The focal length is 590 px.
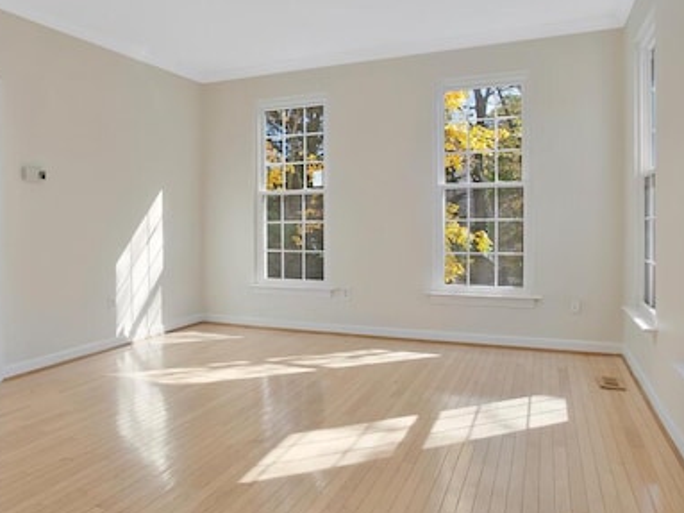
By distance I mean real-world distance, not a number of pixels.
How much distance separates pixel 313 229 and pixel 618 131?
2933mm

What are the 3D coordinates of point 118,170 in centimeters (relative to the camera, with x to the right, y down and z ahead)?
(-209, -80, 528)

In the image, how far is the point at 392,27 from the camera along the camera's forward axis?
5.24 metres

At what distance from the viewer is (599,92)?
17.5 ft

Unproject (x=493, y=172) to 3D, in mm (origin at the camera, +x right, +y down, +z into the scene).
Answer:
(1377, -792, 5715)

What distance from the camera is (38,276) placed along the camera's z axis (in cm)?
441

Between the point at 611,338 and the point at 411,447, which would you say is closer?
the point at 411,447

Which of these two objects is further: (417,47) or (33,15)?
(417,47)

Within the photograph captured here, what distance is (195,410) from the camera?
3.67 m

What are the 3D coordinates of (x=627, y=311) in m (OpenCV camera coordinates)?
(2.12, 0.40, 4.87)

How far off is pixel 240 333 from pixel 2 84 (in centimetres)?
332

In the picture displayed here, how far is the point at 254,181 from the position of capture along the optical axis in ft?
21.3

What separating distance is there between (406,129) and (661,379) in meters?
3.12

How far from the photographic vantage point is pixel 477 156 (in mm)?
5753

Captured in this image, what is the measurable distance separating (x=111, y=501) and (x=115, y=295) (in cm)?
313

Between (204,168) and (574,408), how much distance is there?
14.7 ft

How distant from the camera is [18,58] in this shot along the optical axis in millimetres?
4133

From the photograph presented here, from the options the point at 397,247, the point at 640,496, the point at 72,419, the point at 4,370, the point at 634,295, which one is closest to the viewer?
the point at 640,496

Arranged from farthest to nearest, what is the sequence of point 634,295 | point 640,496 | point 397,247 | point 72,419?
point 397,247 > point 634,295 > point 72,419 > point 640,496

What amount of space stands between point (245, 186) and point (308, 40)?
1.81m

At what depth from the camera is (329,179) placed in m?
6.18

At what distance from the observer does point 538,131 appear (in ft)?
18.1

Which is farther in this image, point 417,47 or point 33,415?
point 417,47
